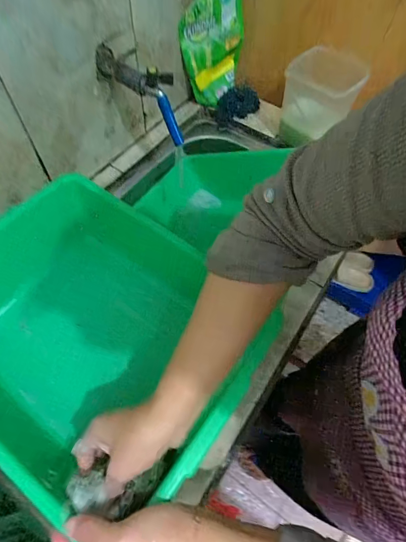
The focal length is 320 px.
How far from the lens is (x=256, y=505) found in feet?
3.54

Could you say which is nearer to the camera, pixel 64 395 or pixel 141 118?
pixel 64 395

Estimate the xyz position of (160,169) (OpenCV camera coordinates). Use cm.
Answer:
(-10.3, -24.4, 77.6)

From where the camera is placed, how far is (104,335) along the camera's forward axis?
0.49 metres

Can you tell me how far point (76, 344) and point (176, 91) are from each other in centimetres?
64.2

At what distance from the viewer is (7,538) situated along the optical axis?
0.32m

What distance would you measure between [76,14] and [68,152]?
20.1cm

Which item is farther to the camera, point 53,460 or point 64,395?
point 64,395

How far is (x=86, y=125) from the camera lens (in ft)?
1.93

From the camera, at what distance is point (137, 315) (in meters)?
0.52

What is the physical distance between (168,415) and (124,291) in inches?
10.74

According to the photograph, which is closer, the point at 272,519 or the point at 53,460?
the point at 53,460

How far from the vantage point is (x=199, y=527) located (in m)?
0.27

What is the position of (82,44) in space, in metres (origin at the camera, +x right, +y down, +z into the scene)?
(-0.189, -0.354, 0.506)

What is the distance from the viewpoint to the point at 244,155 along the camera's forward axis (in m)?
0.72

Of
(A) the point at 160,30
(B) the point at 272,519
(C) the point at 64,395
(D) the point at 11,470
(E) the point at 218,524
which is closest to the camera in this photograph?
(E) the point at 218,524

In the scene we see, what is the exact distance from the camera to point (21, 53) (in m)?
0.43

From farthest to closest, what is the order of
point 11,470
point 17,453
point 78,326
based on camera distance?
point 78,326
point 17,453
point 11,470

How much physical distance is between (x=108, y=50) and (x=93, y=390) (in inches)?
21.71

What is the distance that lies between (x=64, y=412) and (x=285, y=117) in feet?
2.34

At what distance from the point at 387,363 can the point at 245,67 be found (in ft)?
3.78

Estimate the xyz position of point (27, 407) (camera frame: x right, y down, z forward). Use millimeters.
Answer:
(-232, 181, 428)

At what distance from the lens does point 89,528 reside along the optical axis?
26.8 cm
